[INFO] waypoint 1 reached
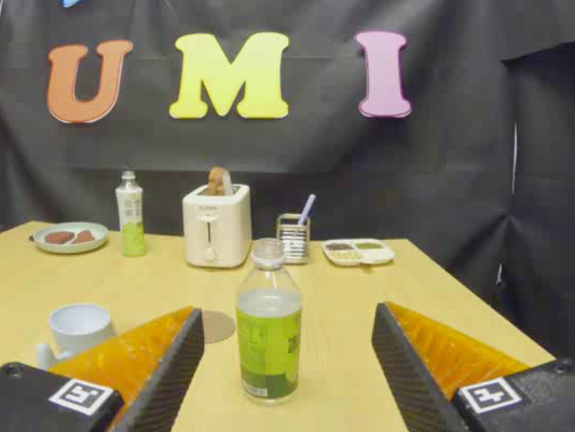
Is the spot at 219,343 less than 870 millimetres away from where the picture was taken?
yes

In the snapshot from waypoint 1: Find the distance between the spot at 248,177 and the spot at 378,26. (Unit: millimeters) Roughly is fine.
662 millimetres

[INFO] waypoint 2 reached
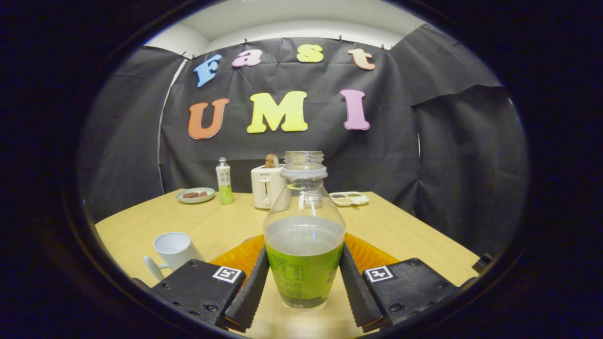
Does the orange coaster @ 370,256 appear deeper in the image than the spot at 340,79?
no

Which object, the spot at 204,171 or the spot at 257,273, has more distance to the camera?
the spot at 204,171

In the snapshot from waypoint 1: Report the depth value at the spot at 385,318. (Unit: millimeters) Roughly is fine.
135 millimetres

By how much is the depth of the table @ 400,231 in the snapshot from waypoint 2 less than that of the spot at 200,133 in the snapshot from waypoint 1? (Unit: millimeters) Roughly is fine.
628 millimetres

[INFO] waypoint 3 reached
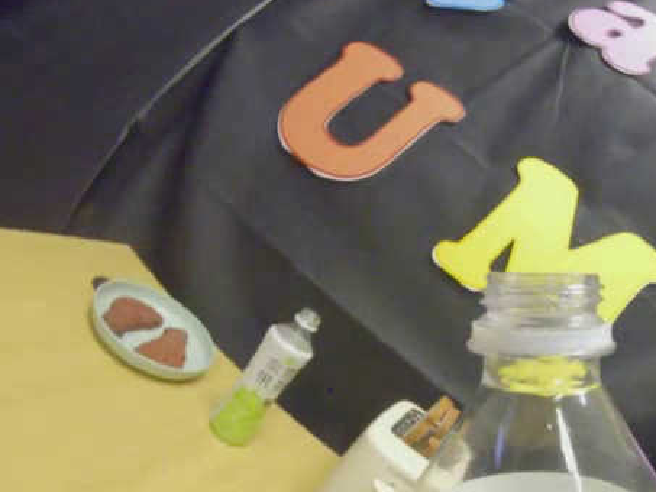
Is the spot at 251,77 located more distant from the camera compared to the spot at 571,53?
yes

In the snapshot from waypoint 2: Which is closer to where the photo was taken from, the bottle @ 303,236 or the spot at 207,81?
the bottle @ 303,236

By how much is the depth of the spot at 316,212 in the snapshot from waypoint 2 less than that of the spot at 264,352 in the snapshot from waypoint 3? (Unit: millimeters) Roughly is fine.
444 millimetres

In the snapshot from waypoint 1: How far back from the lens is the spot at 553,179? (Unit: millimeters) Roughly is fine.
762 millimetres

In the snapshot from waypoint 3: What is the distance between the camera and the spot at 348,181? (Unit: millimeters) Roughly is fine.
838 millimetres

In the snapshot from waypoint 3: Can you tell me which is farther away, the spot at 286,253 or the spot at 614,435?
the spot at 286,253

